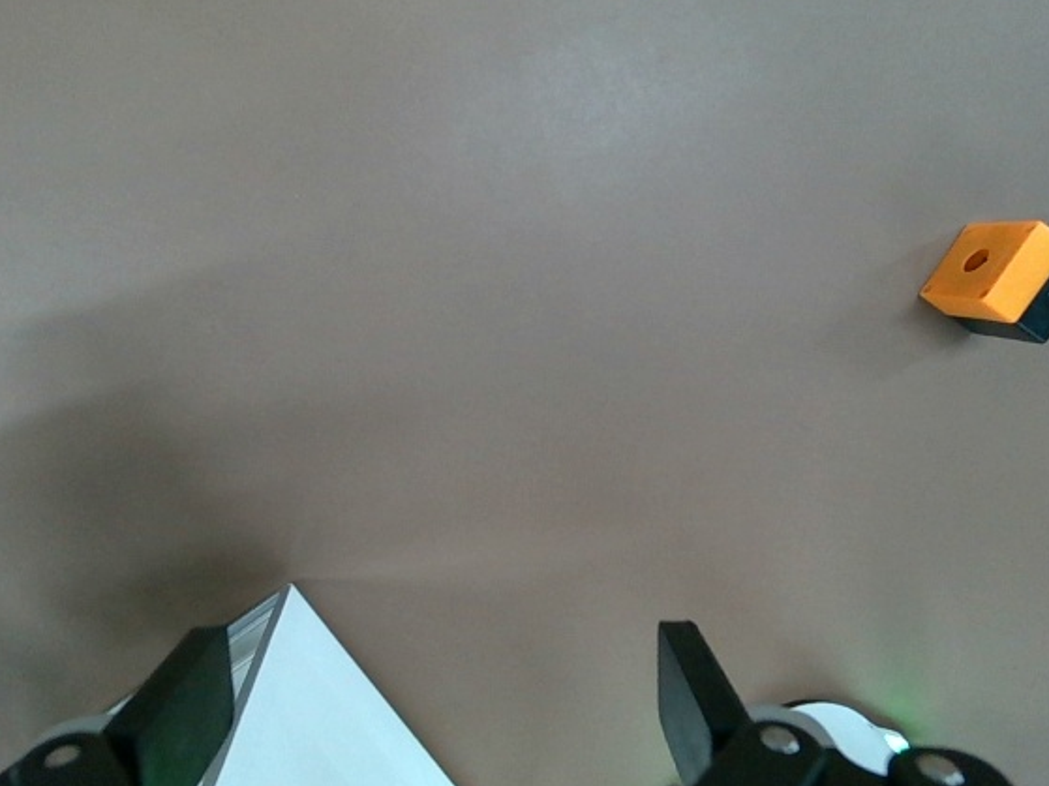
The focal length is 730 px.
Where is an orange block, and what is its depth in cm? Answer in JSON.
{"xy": [989, 276], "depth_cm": 55.0}
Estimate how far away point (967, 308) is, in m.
0.575
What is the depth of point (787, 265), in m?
0.597
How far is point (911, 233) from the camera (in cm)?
60.1
